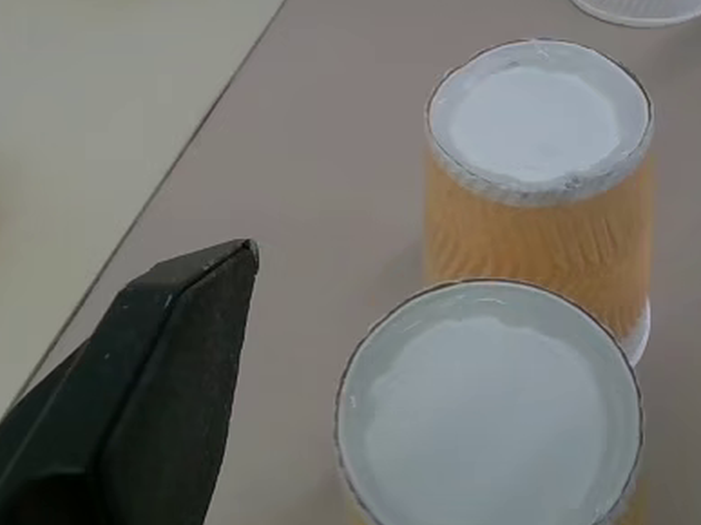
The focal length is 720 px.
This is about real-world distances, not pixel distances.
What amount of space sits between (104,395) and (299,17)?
12.44 inches

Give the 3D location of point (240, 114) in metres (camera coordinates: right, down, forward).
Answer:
(-0.047, -0.065, 0.315)

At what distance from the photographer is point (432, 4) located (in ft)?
1.11

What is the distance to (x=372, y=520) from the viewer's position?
0.12 metres

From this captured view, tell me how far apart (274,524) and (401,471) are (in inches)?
3.84

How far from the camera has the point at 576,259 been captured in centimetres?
16.2

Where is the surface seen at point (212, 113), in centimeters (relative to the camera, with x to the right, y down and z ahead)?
(-6.0, -6.6, 32.0)

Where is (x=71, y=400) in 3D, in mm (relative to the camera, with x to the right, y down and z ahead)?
(-24, 12, 67)

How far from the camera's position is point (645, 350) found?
0.21 meters

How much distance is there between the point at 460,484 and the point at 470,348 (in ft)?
0.08

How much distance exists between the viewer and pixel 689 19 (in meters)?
0.30

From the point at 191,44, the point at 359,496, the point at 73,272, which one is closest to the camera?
the point at 359,496

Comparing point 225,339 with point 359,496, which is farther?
point 359,496

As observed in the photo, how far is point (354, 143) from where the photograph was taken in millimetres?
290

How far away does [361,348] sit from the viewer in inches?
5.28

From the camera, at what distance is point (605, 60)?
0.17 m

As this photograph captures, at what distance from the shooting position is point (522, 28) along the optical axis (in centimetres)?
31.6

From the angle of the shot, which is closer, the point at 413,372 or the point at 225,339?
the point at 225,339

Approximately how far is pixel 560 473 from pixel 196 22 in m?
0.32

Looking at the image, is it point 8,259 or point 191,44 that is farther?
point 191,44

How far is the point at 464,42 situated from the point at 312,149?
89 millimetres

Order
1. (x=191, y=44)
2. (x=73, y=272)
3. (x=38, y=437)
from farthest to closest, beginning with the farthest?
(x=191, y=44)
(x=73, y=272)
(x=38, y=437)

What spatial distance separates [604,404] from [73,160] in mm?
266
